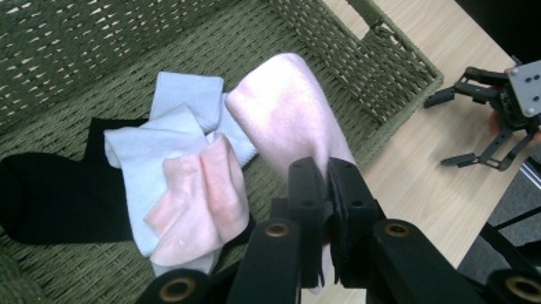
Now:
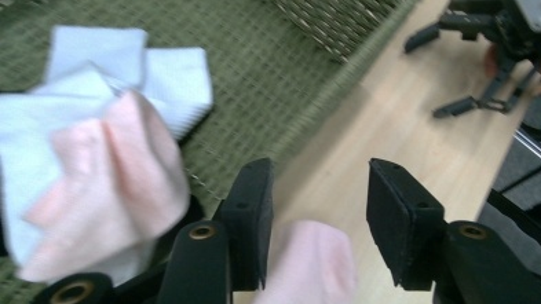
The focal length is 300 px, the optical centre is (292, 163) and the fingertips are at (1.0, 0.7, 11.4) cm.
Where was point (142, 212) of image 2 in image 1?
[220, 224]
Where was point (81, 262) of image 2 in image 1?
[189, 257]
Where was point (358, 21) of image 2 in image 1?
[389, 88]
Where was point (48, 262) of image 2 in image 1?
[171, 254]
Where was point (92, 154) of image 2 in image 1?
[193, 180]
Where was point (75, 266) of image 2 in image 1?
[184, 260]
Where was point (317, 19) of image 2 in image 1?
[355, 79]
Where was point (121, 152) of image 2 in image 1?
[209, 179]
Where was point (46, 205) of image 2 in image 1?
[157, 212]
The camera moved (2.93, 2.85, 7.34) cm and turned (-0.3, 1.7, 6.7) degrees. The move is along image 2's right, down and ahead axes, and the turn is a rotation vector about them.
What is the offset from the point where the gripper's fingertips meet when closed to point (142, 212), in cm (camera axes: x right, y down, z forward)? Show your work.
In image 1: (220, 224)
Lens distortion: small
Corrected for the turn = (220, 224) rotated by (0.3, -1.7, -6.7) degrees = (218, 231)
Parallax in x = 218 - 142 = 76 px
Pixels from centre = 218 - 292 = -74 px
Depth = (focal length * move right - pixels from centre * move ahead) / parallax = (300 * 2.93 - (-74) * 7.34) / 76 = (879 - (-543.16)) / 76 = 1422.16 / 76 = 18.7 cm
Right of the camera = (x - centre x) * depth / focal length = (142 - 292) * 18.7 / 300 = -9.3 cm
Down from the camera = (y - centre y) * depth / focal length = (212 - 163) * 18.7 / 300 = 3.1 cm
From the fingertips = (right, down, depth) - fingertips = (-9.3, 3.1, 18.7) - (1.0, 0.7, 11.4) = (-10.3, 2.4, 7.3) cm
Between the fingers? no
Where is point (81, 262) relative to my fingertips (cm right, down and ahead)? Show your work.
In image 1: (189, 257)
Lens distortion: small
Corrected for the turn = (189, 257) rotated by (0.3, -1.7, -6.7) degrees = (191, 268)
Parallax in x = 191 - 81 = 110 px
Pixels from centre = 191 - 292 = -101 px
Depth = (focal length * move right - pixels from centre * move ahead) / parallax = (300 * 2.93 - (-101) * 7.34) / 110 = (879 - (-741.34)) / 110 = 1620.34 / 110 = 14.7 cm
Right of the camera = (x - centre x) * depth / focal length = (81 - 292) * 14.7 / 300 = -10.3 cm
Down from the camera = (y - centre y) * depth / focal length = (262 - 163) * 14.7 / 300 = 4.9 cm
From the fingertips = (right, down, depth) - fingertips = (-10.3, 4.9, 14.7) - (1.0, 0.7, 11.4) = (-11.3, 4.2, 3.3) cm
Between the fingers? no
